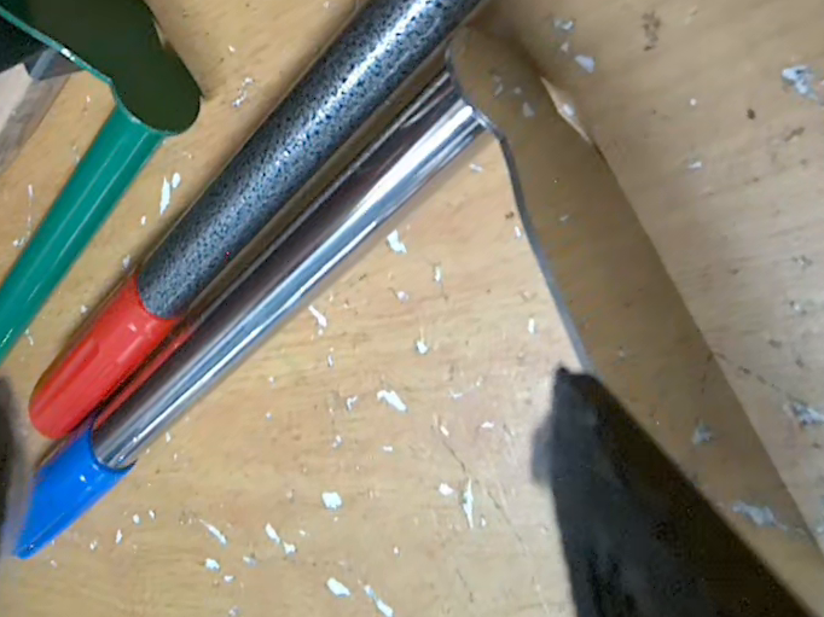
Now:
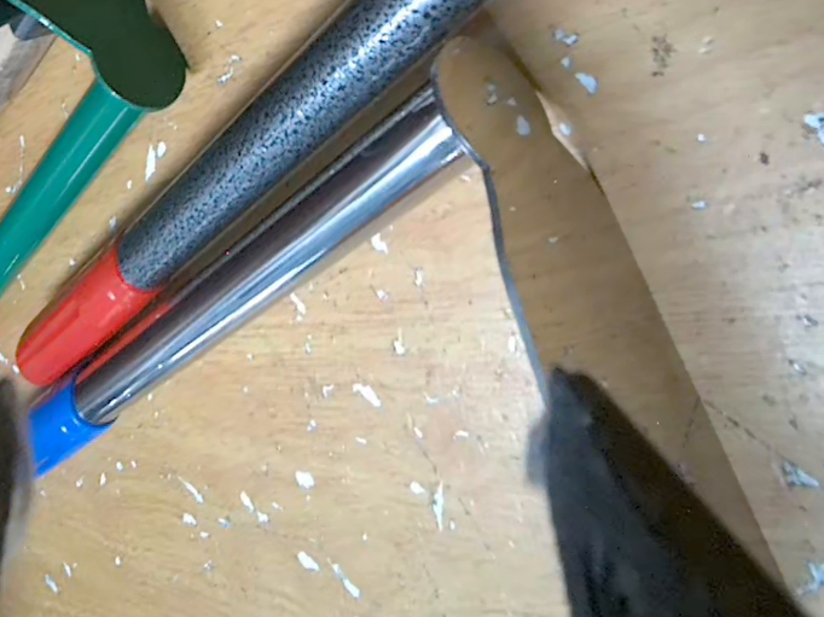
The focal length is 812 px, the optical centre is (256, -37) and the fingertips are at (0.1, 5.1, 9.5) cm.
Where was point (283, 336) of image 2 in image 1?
[304, 353]
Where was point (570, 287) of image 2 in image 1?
[582, 262]
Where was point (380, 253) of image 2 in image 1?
[399, 254]
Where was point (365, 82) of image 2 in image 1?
[383, 77]
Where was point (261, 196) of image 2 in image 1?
[284, 203]
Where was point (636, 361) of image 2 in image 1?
[649, 326]
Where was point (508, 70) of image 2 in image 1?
[512, 60]
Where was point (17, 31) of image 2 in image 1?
[32, 71]
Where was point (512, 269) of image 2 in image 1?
[536, 240]
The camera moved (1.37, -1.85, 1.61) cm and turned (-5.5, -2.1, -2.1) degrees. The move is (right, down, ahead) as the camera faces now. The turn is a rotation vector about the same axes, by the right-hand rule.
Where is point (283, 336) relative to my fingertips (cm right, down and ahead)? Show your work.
Same point in image 1: (304, 353)
Lens distortion: small
With the camera's turn undone = (304, 353) rotated by (5.5, 2.1, 2.1) degrees = (319, 264)
Disparity in y = 264 − 336 = -72 px
Pixels from centre = 264 − (-37) = 301 px
Depth = (focal length × move down − pixels from centre × move ahead) / disparity = (812 × (-1.85) − 301 × 1.61) / (-72) = (-1502.2 − 484.61) / (-72) = -1986.81 / (-72) = 27.6 cm
Right of the camera ≈ 0.9 cm
Down from the camera ≈ 11.8 cm
Offset = (right, down, depth) − fingertips = (0.9, 11.8, 27.6) − (0.1, 5.1, 9.5) = (0.8, 6.7, 18.1) cm
Between the fingers? no
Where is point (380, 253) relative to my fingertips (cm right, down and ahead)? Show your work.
Same point in image 1: (399, 254)
Lens distortion: small
With the camera's turn undone = (399, 254) rotated by (5.5, 2.1, 2.1) degrees = (416, 176)
Disparity in y = 176 − 253 = -77 px
Pixels from centre = 176 − (-37) = 213 px
Depth = (focal length × move down − pixels from centre × move ahead) / disparity = (812 × (-1.85) − 213 × 1.61) / (-77) = (-1502.2 − 342.93) / (-77) = -1845.13 / (-77) = 24.0 cm
Right of the camera ≈ 3.6 cm
Down from the camera ≈ 8.0 cm
Offset = (right, down, depth) − fingertips = (3.6, 8.0, 24.0) − (0.1, 5.1, 9.5) = (3.5, 2.9, 14.5) cm
Between the fingers? no
